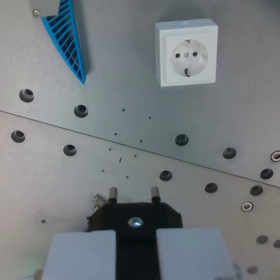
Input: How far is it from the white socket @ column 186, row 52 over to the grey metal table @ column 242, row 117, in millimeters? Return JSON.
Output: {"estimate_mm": 130}
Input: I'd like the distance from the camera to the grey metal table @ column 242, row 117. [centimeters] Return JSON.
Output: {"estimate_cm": 46.9}
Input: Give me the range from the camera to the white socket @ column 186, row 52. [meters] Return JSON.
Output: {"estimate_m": 0.395}
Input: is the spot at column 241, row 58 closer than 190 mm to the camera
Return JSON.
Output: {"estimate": false}
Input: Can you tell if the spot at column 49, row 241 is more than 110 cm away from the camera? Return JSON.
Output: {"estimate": false}
